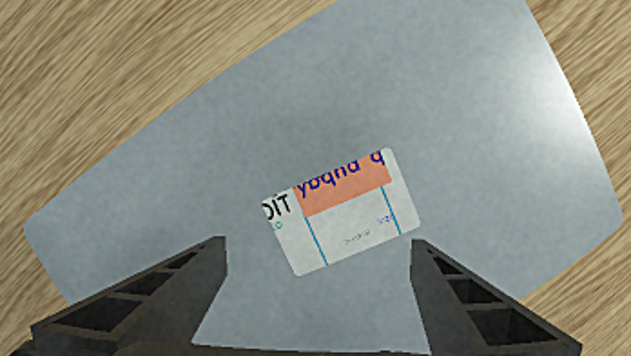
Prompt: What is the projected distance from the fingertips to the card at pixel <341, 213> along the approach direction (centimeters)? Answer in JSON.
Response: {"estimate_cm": 11.0}

